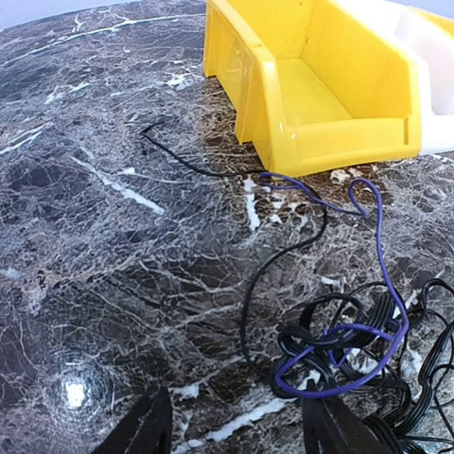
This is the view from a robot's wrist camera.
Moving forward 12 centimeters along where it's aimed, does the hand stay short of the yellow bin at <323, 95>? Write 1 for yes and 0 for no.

1

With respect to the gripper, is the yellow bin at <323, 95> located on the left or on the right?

Pretty sure it's right.

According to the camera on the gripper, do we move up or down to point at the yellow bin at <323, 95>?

In the picture, up.

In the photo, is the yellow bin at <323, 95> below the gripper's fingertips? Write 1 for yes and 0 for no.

0.

